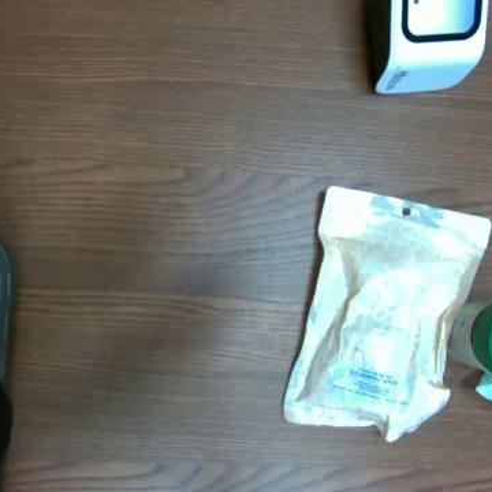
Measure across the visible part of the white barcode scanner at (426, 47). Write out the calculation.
Real span ≈ 11.0 cm
Edge pixels: (364, 47), (484, 47)
Span in the image = 484 - 364 = 120 px
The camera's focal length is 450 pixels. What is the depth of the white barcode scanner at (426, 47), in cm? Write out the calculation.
Depth = focal length · real span / span in the image = 450 · 11.0 / 120 = 41.2 cm
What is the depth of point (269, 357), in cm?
43.1
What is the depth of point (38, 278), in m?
0.42
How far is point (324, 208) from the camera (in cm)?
42.7
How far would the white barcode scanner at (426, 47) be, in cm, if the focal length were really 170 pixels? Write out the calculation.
Depth = focal length · real span / span in the image = 170 · 11.0 / 120 = 15.6 cm
